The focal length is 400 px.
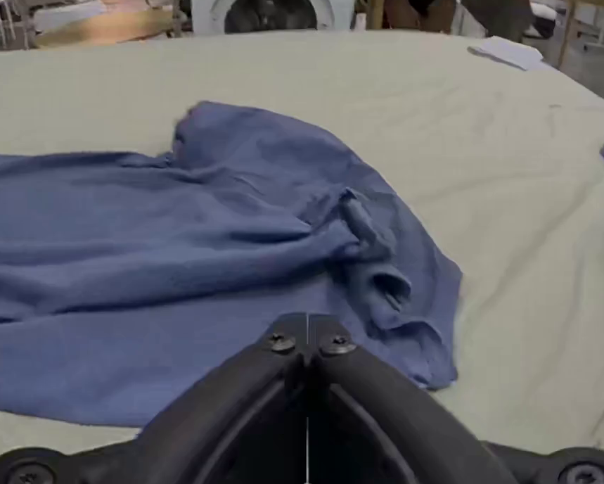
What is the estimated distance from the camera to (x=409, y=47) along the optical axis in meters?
0.790

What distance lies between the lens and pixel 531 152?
0.453 m

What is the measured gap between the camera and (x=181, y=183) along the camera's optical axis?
36.5 centimetres

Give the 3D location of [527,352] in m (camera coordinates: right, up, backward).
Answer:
(0.156, -0.086, -0.253)

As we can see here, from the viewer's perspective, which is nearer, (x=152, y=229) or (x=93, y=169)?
(x=152, y=229)

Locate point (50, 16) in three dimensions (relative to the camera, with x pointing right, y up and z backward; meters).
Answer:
(-1.561, 1.263, -1.831)

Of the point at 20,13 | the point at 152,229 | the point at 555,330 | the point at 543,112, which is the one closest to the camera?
the point at 555,330

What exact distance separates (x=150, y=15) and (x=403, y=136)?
1.802m

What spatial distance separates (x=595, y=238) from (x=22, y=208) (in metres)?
0.563

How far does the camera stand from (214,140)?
0.378 meters

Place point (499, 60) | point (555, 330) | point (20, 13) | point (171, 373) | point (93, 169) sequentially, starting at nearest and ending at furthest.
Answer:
point (171, 373) < point (555, 330) < point (93, 169) < point (499, 60) < point (20, 13)

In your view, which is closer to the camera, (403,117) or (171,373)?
(171,373)

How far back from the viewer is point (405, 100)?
55.3cm

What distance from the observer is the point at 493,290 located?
0.295m

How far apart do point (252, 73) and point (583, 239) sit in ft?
1.809

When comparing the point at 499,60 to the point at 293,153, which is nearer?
the point at 293,153

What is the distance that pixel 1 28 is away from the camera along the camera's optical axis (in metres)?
3.127

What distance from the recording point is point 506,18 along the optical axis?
69.45 inches

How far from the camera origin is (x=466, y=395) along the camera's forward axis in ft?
0.768

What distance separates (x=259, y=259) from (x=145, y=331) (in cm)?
9.0

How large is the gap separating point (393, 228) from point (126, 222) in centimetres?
22.9

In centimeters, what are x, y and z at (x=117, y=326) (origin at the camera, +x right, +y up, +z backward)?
(-12.3, -6.2, -25.2)

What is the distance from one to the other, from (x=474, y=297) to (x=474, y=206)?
0.118 meters
